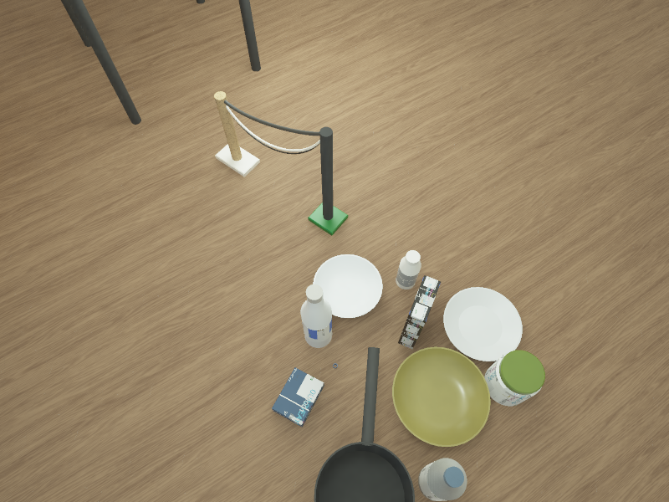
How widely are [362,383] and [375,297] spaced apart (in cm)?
18.7

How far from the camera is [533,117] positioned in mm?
1338

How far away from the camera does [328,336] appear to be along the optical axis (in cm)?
98.8

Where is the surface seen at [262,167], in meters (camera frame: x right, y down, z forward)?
(-0.190, -0.218, 1.255)

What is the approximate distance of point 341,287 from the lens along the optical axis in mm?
1088

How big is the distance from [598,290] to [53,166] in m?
1.384

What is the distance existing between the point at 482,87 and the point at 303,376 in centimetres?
97.9

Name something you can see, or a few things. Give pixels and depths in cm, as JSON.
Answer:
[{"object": "jar", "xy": [515, 377], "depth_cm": 88.7}, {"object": "bottle", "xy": [442, 480], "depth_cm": 77.1}]

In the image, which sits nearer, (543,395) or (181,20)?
(543,395)

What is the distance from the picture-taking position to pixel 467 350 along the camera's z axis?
100.3cm

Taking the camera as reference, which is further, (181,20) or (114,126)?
(181,20)

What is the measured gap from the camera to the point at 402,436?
941 millimetres

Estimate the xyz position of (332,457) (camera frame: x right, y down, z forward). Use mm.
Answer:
(-4, 365, 847)

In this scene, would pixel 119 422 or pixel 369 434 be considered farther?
pixel 119 422

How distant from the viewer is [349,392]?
98.0 centimetres

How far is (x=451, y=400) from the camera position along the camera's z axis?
0.969m

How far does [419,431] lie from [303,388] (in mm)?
239

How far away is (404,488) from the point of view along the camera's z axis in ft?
2.895
